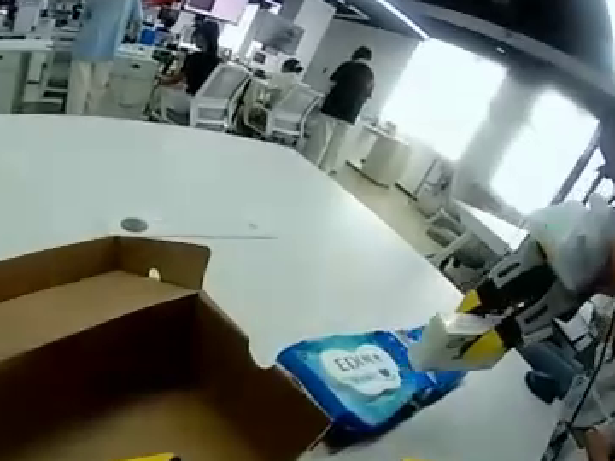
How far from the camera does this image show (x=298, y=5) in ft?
15.19

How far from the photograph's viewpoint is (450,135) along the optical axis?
4195 mm

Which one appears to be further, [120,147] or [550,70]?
[550,70]

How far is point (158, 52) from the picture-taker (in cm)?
271.2

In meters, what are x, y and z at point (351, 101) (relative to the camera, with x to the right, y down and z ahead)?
(0.389, -1.152, 3.046)

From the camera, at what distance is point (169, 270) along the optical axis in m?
0.32

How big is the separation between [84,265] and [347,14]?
5.88m

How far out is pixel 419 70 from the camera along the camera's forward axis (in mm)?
4480

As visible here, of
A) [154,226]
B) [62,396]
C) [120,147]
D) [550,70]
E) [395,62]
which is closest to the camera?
[62,396]

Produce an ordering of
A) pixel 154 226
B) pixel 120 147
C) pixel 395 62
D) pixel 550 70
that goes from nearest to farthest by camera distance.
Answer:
pixel 154 226 < pixel 120 147 < pixel 550 70 < pixel 395 62

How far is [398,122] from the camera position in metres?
4.67

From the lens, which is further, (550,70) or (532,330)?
(550,70)

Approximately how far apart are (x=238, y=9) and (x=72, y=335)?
333.4cm

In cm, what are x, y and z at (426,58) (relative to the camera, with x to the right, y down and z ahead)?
(162.8, -241.8, 439.6)

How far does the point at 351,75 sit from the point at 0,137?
2.85 m

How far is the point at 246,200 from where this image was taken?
2.313ft

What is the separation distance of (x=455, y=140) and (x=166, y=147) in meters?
4.10

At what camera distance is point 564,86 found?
3101 mm

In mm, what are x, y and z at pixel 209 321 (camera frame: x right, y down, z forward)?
(-79, 73, 276)

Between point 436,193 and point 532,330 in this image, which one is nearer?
point 532,330

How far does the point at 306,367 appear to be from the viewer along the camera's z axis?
331 millimetres

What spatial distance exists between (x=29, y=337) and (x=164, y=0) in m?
5.78

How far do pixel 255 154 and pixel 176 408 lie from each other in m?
0.82
